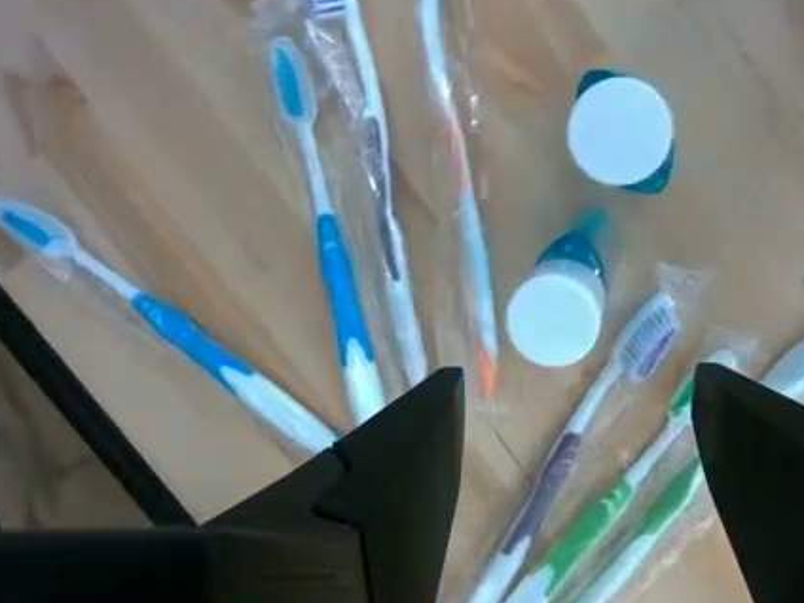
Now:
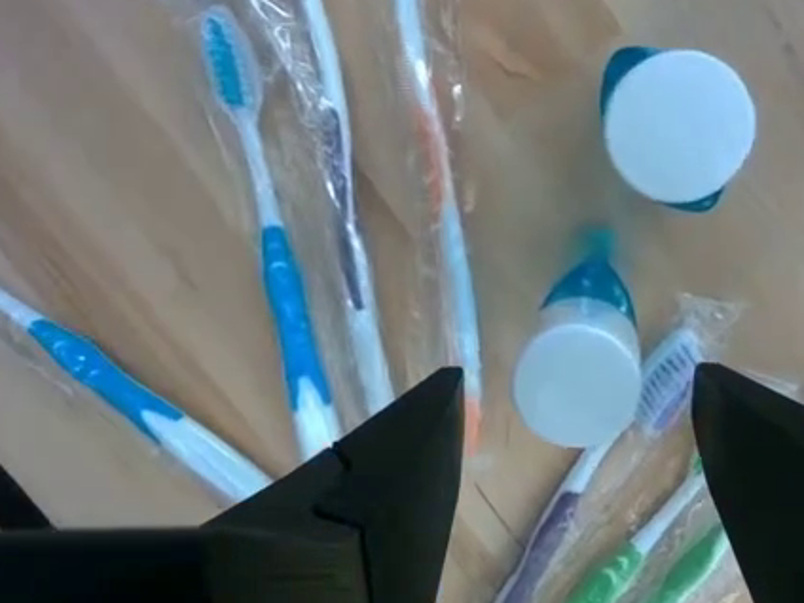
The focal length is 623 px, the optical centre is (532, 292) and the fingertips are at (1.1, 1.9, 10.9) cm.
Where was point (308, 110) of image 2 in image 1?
[354, 119]
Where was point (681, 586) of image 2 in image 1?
[665, 513]
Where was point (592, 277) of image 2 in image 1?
[573, 244]
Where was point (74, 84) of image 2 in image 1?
[168, 102]
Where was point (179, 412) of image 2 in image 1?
[250, 368]
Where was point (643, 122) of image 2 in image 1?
[595, 131]
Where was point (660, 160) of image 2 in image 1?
[608, 154]
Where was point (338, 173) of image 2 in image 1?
[378, 169]
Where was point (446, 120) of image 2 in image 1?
[464, 124]
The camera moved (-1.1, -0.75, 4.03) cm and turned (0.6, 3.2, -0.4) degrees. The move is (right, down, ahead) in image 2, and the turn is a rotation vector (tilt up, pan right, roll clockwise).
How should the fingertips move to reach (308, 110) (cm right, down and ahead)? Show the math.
Match in image 1: (354, 119)
Lens distortion: small
With the camera's turn undone = (354, 119) rotated by (-0.6, -3.2, 0.4) degrees = (318, 122)
Parallax in y = 122 - 110 = 12 px
Pixels from centre = 122 - 292 = -170 px
Depth = (focal length · move down - pixels from centre · move ahead) / parallax = (623 · (-0.75) - (-170) · 4.03) / 12 = (-467.25 - (-685.1)) / 12 = 217.85 / 12 = 18.2 cm
Right of the camera = (x - centre x) · depth / focal length = (308 - 532) · 18.2 / 623 = -6.5 cm
Down from the camera = (y - centre y) · depth / focal length = (110 - 292) · 18.2 / 623 = -5.3 cm
Offset = (right, down, depth) - fingertips = (-6.5, -5.3, 18.2) - (1.1, 1.9, 10.9) = (-7.6, -7.2, 7.3) cm
Between the fingers? no
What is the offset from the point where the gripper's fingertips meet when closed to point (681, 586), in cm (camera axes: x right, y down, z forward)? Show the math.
Match in image 1: (665, 513)
Lens distortion: small
With the camera's turn undone = (665, 513) rotated by (-0.6, -3.2, 0.4) degrees = (628, 519)
Parallax in y = 519 - 586 = -67 px
Pixels from centre = 519 - 292 = 227 px
Depth = (focal length · move down - pixels from centre · move ahead) / parallax = (623 · (-0.75) - 227 · 4.03) / (-67) = (-467.25 - 914.81) / (-67) = -1382.06 / (-67) = 20.6 cm
Right of the camera = (x - centre x) · depth / focal length = (681 - 532) · 20.6 / 623 = 4.9 cm
Down from the camera = (y - centre y) · depth / focal length = (586 - 292) · 20.6 / 623 = 9.7 cm
Offset = (right, down, depth) - fingertips = (4.9, 9.7, 20.6) - (1.1, 1.9, 10.9) = (3.8, 7.8, 9.7) cm
Between the fingers? no
